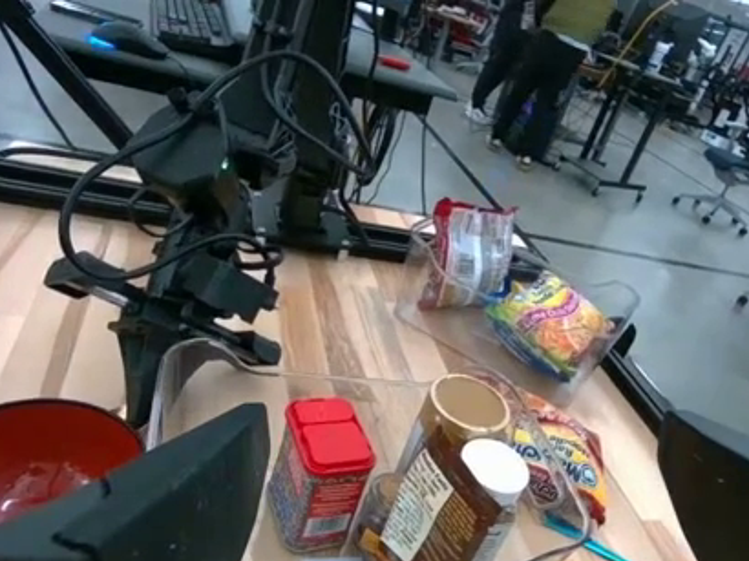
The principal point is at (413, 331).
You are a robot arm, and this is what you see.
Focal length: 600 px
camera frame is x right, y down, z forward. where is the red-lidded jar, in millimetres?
[-53, 80, 364]
